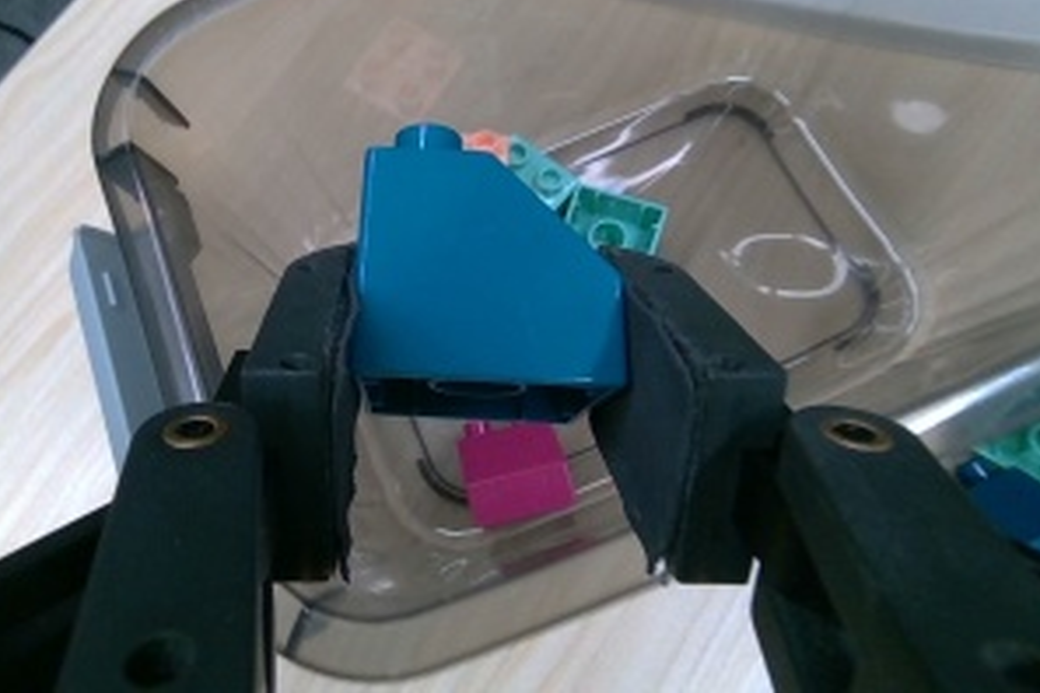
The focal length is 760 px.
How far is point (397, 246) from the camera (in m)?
0.104
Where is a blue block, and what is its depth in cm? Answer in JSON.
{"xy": [488, 337], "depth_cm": 9.4}
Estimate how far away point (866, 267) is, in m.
0.271
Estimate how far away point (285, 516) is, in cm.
7.7
